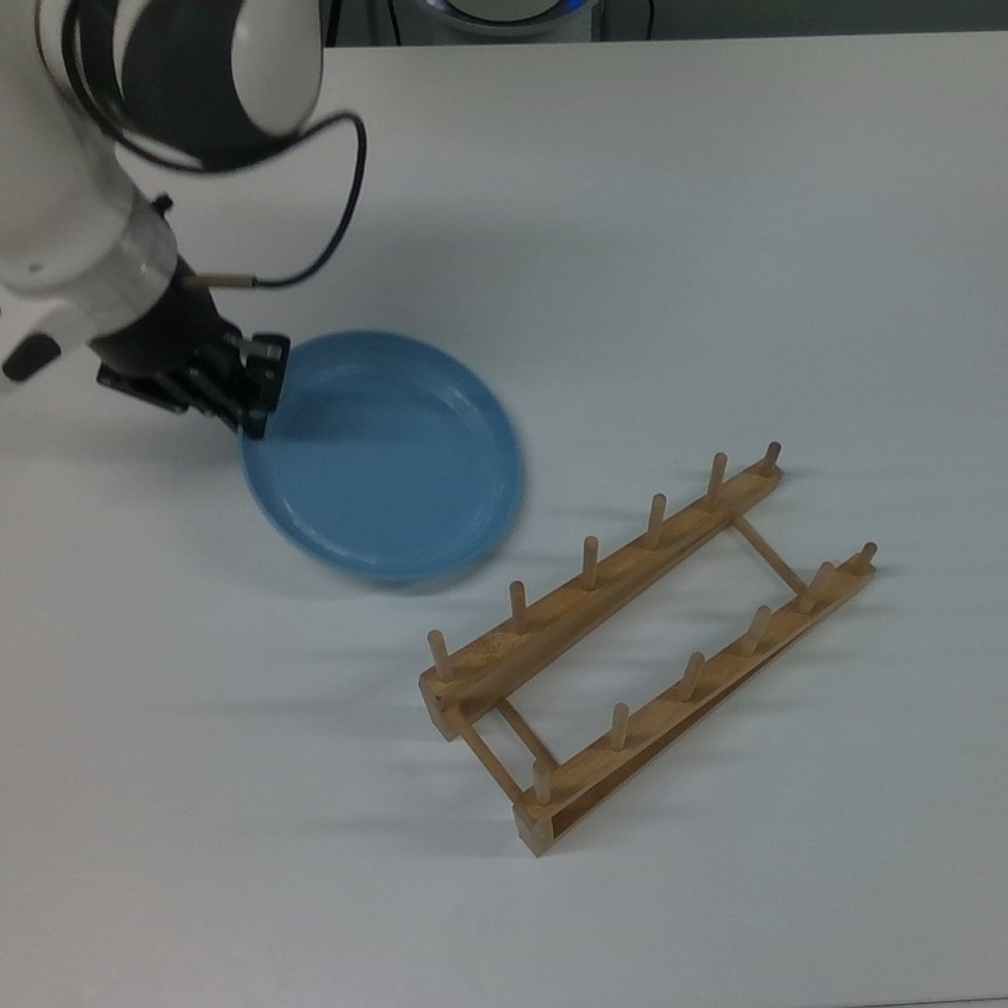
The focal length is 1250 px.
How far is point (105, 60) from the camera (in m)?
0.586
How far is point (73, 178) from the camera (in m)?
0.607
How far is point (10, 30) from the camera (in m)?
0.577
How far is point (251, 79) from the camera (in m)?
0.578
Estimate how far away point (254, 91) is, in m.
0.581
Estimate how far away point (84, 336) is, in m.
0.676
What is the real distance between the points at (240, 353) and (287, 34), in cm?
23.1
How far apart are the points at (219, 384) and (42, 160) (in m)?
0.218
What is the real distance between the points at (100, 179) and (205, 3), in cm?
12.0
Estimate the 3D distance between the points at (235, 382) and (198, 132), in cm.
25.9
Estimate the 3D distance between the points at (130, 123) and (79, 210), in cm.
5.1
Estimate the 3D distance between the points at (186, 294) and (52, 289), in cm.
8.6
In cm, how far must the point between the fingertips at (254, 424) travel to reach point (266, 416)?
1.8
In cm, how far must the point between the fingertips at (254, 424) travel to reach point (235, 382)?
5.1
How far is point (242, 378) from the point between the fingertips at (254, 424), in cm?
5.4
